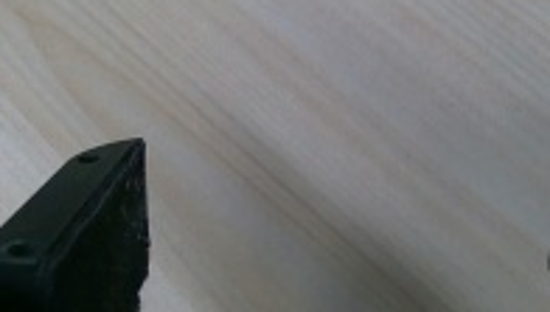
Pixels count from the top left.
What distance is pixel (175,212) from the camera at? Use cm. 14.9 centimeters
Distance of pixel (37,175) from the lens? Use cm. 15.3 centimeters
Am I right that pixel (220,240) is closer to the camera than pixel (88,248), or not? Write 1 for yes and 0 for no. 0
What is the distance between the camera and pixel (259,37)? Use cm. 15.4 centimeters
